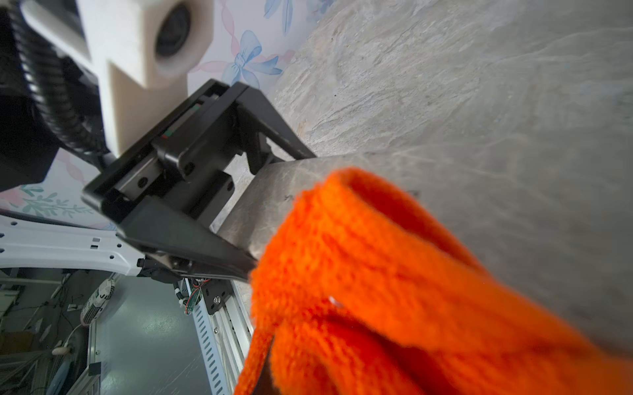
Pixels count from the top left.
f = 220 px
Question: How much extra distance from the camera does the spot at (184,270) have compared with the spot at (192,241)?
Answer: 3.2 cm

Question: Depth estimate for the spot at (117,171), please.
Answer: 10.8 cm

Question: What's the camera's distance to the spot at (522,89)?
Answer: 28.6 cm

Question: For this image, determine the depth of the spot at (315,72).
Answer: 52.5 cm

Question: Which is more close to camera, the spot at (499,127) or the spot at (149,233)?
Answer: the spot at (149,233)

Question: What's the straight distance from the spot at (522,89) over to the spot at (499,127)?
Answer: 5.5 cm

Question: How far is the spot at (315,72) located from the spot at (192,241)?
Answer: 51.9 cm

